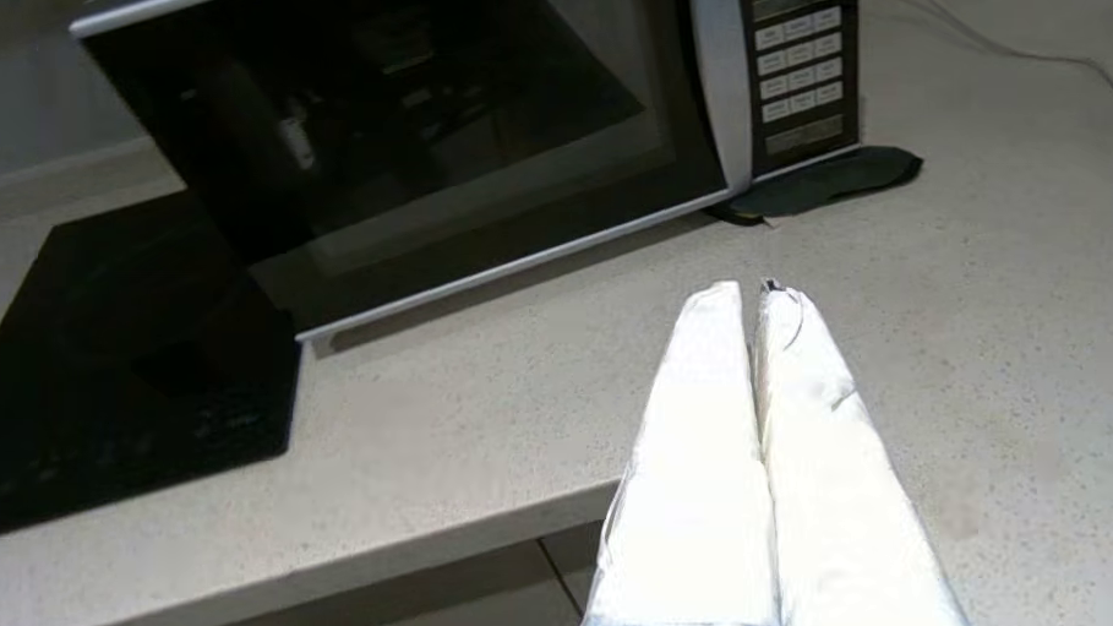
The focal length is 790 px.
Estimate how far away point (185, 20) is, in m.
0.443
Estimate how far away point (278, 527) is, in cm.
54.6
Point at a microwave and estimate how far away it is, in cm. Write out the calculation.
Pixel: (449, 91)
Endpoints: (142, 126), (857, 126)
Size in the image = 857 - 142 = 715 px
Physical size ~ 51.1 cm
Depth = focal length * physical size / size in the image = 790 * 51.1 / 715 = 56.5 cm
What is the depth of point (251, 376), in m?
0.655
